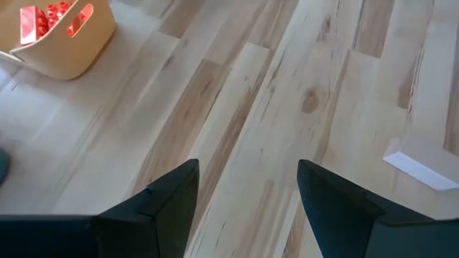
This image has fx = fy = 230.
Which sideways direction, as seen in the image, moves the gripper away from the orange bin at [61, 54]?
Right.

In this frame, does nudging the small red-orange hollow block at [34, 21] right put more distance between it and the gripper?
No.

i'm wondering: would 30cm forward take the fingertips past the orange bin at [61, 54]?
Yes.

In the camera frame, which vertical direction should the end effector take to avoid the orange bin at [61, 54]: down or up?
Down.

